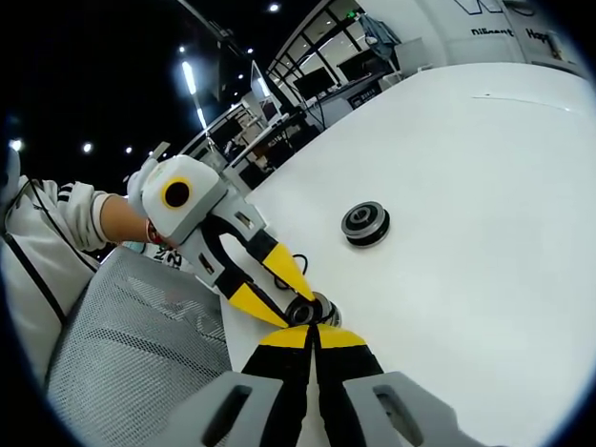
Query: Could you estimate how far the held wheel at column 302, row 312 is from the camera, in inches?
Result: 5.4 in
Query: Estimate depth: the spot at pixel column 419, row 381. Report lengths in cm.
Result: 6.8 cm
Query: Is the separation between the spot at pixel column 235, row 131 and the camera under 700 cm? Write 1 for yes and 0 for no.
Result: 1
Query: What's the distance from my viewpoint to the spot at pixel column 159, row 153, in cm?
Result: 395.6 cm
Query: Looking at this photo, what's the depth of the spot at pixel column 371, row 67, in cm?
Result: 177.4 cm
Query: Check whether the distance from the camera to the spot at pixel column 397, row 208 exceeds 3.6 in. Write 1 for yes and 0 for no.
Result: 1
